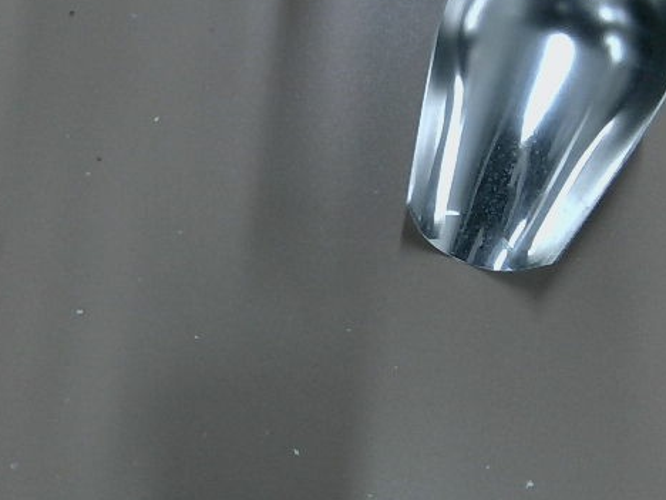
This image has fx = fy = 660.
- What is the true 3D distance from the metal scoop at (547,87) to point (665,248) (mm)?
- Approximately 91 millimetres.
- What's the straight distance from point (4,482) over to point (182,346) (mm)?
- Approximately 102 millimetres.
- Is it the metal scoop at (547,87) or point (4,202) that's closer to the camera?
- The metal scoop at (547,87).
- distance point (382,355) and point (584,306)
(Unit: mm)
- Approximately 93 millimetres.
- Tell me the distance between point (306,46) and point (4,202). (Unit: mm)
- Approximately 162 millimetres.
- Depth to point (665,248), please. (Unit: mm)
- Approximately 291 millimetres.
